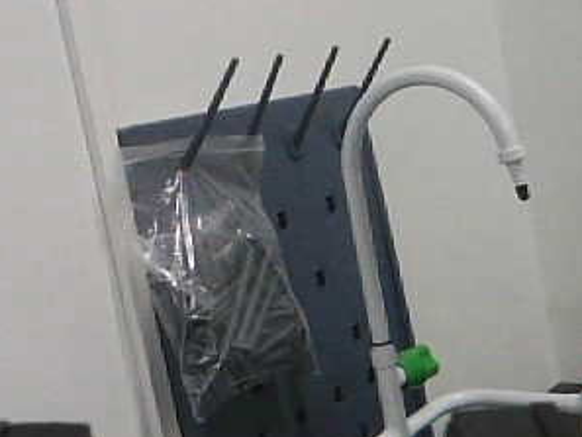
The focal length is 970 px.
Is the spot at pixel <116, 6> located more distant from the camera compared to the spot at pixel <449, 218>? Reply YES or NO.
NO.
Compare the depth of the spot at pixel <577, 108> and the spot at pixel <308, 106>. Which is farther?
The spot at pixel <577, 108>.
What's the camera's distance to the spot at pixel <485, 330> (centimeters)? A rough figure will do.
145 cm.
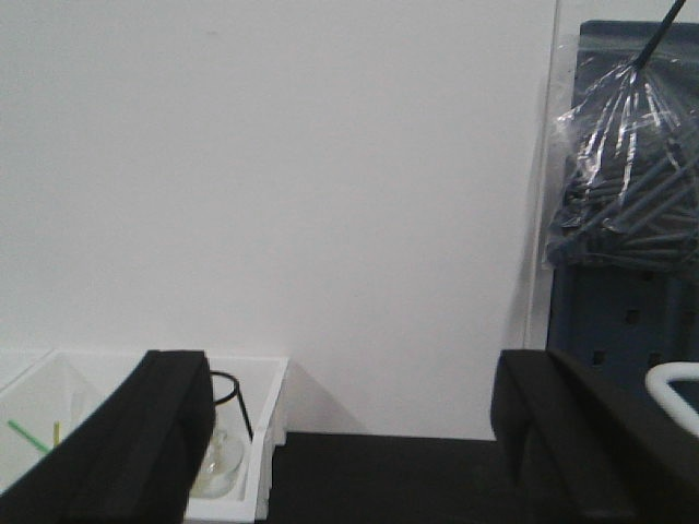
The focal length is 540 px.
Is the spot at pixel <157, 368> located more distant from the camera compared to the spot at pixel <201, 59>? Reply YES or NO.
NO.
Compare the depth of the spot at pixel <459, 23> and the spot at pixel <262, 333>. Which is farther?
The spot at pixel <262, 333>.
What's the camera's distance to the spot at pixel <50, 190> (centimeters)? A rough figure will do.
69 cm.
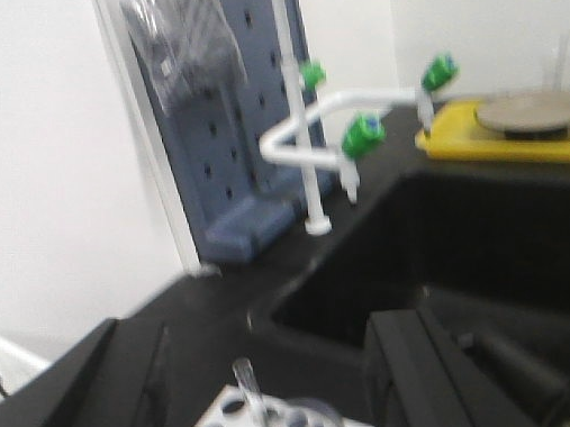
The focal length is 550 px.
Is the spot at pixel <21, 100> located more distant from the camera compared to the spot at pixel <433, 388>? Reply YES or NO.
YES.
Compare the depth of the spot at pixel <55, 354> and the spot at pixel <117, 344>. Which is farther?
The spot at pixel <55, 354>.
What's the camera's distance to the spot at pixel <292, 274> (centimeters)? A rough figure will do.
85 cm.
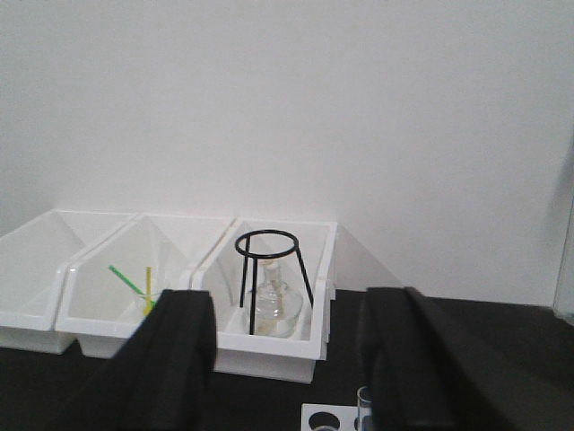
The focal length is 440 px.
Is the spot at pixel <382, 57> located more distant from the camera compared to the spot at pixel <76, 138>? Reply YES or NO.
NO.
What's the camera's distance to the spot at pixel <548, 238> (centimeters)? A rough figure will do.
62 cm.
